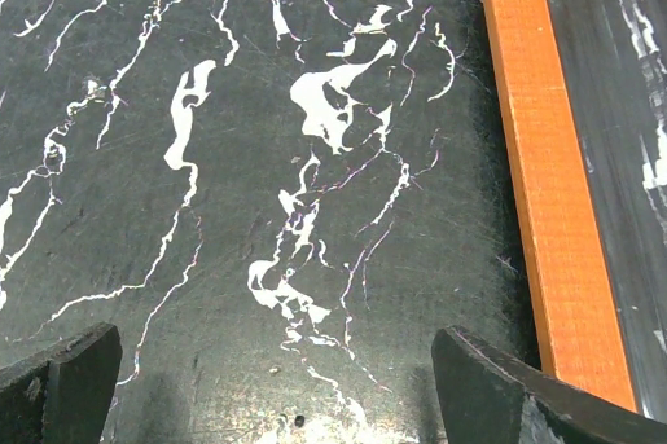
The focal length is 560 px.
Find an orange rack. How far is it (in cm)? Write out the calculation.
Position in the image: (557, 187)
Opposite edges: (515, 191), (586, 176)
Apparent size = sqrt((586 - 515)^2 + (191 - 176)^2) = 73 px
Physical size ≈ 2.2 cm
Depth = focal length * physical size / apparent size = 560 * 2.2 / 73 = 16.9 cm
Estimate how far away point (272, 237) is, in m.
0.20
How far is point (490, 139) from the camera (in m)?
0.21
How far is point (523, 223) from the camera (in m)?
0.17
